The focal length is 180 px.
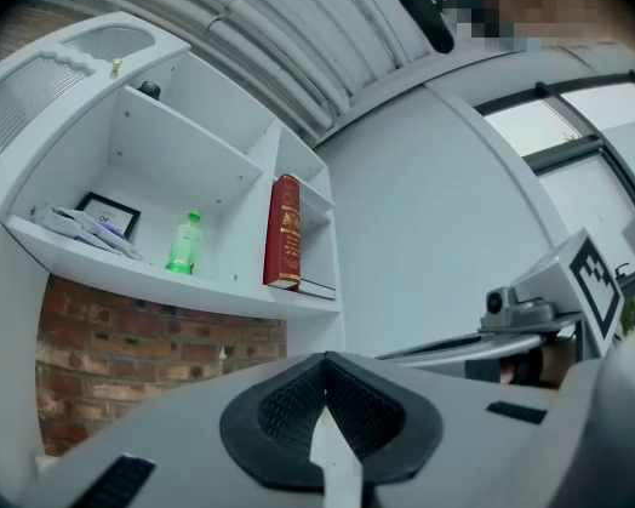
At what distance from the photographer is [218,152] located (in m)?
0.374

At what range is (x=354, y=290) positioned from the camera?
880mm

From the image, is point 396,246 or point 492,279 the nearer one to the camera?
point 492,279

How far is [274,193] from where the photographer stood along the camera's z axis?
1.425 ft

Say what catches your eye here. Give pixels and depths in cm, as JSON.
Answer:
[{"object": "tall red book", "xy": [286, 233], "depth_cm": 36.5}]

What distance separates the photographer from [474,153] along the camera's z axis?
65.9 cm

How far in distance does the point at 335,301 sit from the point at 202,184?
49.8 cm

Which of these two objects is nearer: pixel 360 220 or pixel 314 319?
pixel 314 319

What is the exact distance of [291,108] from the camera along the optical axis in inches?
43.10

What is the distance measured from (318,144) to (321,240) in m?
1.329

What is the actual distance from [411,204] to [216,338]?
974 millimetres

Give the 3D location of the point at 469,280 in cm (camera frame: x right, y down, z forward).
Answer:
(56.9, 9.4, 55.9)

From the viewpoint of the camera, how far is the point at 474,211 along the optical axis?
24.06 inches

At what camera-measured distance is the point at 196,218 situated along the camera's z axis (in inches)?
16.13

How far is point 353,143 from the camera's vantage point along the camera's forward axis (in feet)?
4.115

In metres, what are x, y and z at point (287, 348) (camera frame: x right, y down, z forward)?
(-0.108, 0.336, 0.599)

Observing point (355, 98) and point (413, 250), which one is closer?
point (413, 250)

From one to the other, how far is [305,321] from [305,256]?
23.2cm
